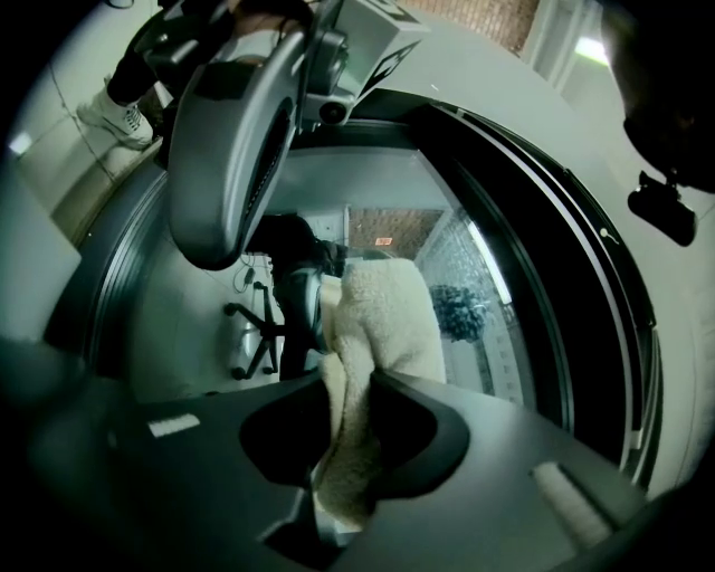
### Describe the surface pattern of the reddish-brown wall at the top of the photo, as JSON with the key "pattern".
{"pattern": "brick"}

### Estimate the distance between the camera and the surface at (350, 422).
~0.083m.

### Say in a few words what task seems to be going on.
Wiping a glass surface with a cloth.

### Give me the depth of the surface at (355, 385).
~0.088m.

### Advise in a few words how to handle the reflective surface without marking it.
Wipe gently with something soft.

